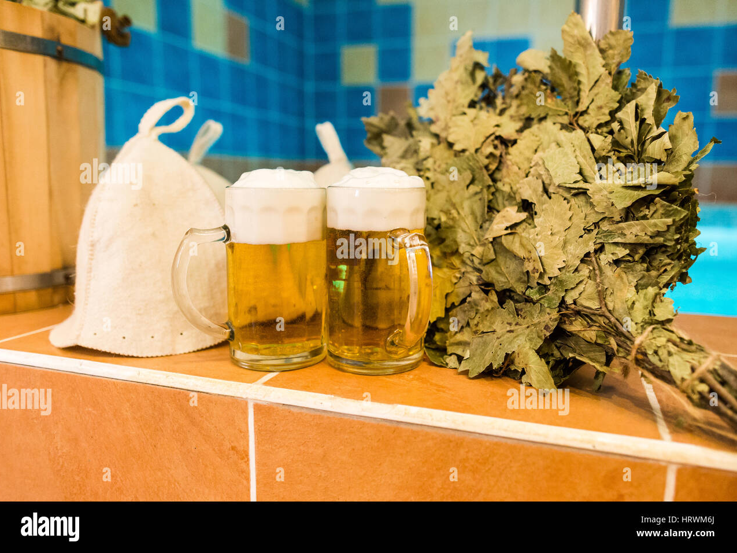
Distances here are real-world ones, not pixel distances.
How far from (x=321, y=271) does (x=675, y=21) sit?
215 centimetres

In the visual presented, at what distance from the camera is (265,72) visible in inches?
81.9

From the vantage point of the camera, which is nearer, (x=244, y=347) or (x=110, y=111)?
(x=244, y=347)

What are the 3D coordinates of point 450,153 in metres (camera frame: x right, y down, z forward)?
(0.11, -0.16, 0.69)

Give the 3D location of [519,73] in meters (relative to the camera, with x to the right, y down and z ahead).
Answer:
(0.20, -0.26, 0.69)

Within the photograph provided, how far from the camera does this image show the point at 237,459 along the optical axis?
52cm

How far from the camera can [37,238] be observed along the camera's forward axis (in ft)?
2.42

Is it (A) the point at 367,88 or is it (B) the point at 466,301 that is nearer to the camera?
(B) the point at 466,301

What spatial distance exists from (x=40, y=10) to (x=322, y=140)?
407mm

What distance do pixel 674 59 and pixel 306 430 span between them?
224cm

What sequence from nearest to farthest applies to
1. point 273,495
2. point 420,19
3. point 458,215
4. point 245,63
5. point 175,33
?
point 273,495, point 458,215, point 175,33, point 245,63, point 420,19

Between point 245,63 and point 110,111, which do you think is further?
point 245,63

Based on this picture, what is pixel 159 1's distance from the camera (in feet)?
4.66

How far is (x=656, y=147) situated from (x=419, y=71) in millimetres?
1958

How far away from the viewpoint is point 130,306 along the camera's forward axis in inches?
23.5

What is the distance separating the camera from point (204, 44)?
1.66 m

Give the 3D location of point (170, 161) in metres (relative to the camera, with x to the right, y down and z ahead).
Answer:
(-0.24, -0.14, 0.63)

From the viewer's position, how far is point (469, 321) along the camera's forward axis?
575mm

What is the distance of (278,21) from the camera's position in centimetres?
216

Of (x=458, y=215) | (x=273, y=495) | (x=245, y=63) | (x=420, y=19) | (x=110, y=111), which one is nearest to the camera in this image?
(x=273, y=495)

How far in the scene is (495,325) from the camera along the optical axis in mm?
541
